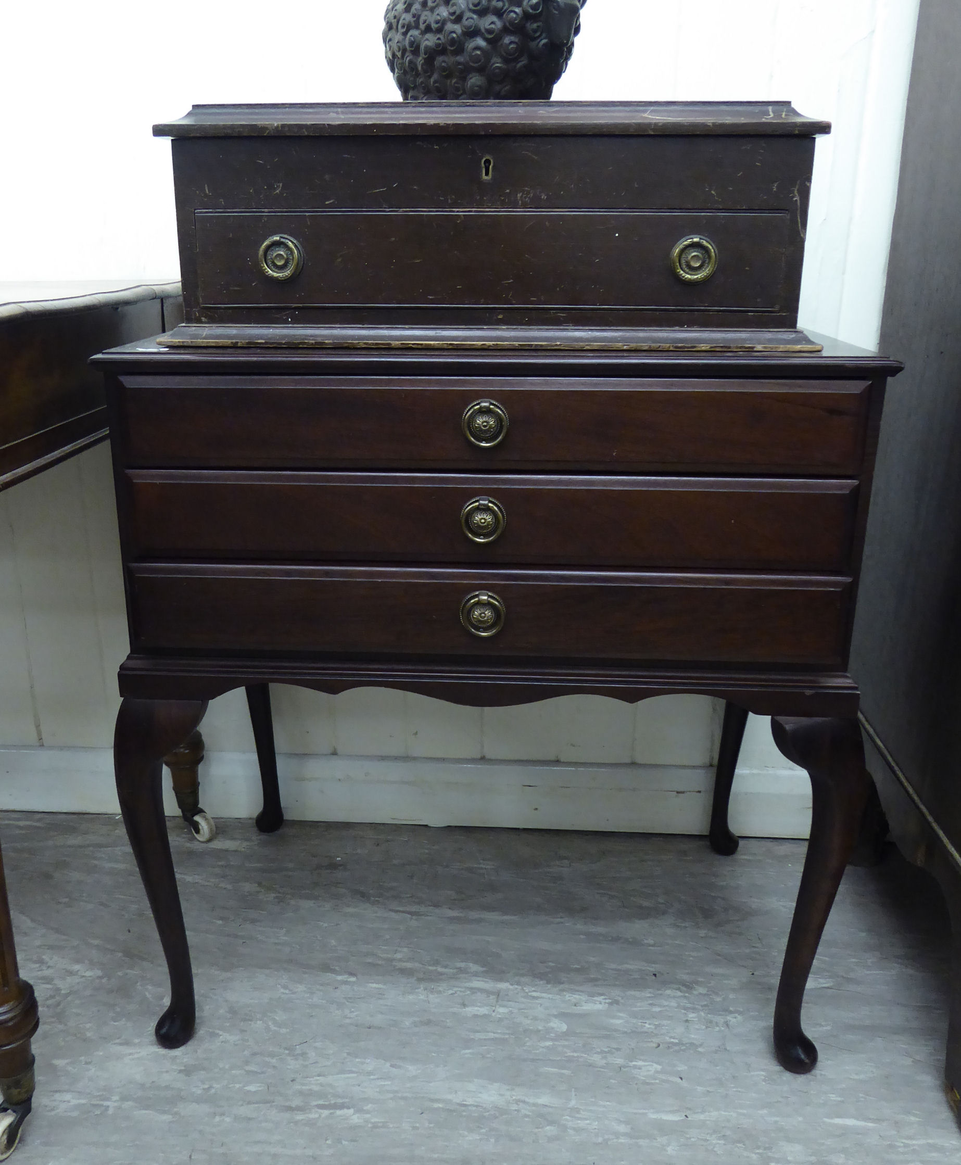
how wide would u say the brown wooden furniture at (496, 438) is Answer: 22.4 inches
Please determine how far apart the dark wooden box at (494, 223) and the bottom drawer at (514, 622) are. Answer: 11.8 inches
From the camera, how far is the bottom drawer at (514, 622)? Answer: 42.9 inches
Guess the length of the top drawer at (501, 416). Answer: 21.6 inches
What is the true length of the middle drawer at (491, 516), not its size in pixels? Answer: 21.3 inches
